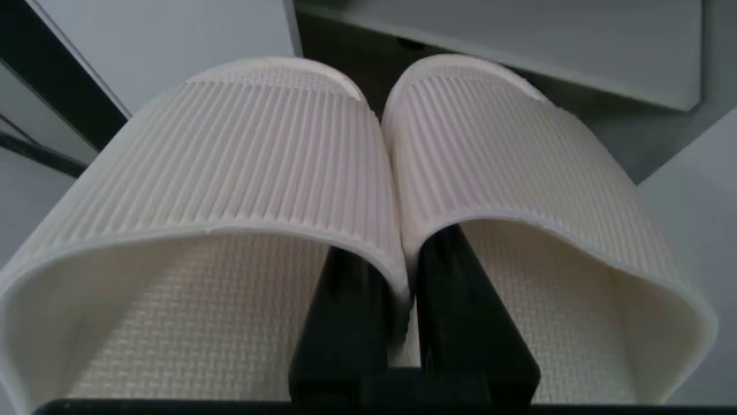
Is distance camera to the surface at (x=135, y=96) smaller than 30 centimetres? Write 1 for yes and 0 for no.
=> 0
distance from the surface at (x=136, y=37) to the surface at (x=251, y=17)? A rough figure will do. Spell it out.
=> Sixteen centimetres
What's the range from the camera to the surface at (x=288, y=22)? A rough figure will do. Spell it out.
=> Thirty centimetres
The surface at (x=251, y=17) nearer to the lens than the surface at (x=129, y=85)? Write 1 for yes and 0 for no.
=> 1
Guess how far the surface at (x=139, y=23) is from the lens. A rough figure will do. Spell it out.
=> Thirty-six centimetres
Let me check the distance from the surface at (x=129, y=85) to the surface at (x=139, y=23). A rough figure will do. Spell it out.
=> Twelve centimetres
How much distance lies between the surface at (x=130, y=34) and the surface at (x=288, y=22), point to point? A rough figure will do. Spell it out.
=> Nineteen centimetres
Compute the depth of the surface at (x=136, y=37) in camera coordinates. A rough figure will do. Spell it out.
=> Thirty-eight centimetres
